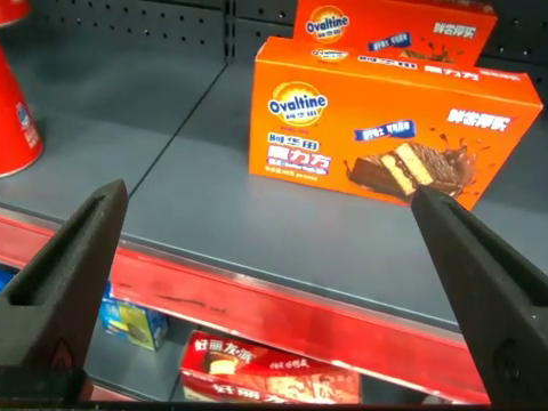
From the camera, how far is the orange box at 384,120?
24.8 cm
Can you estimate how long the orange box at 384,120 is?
17.3 cm
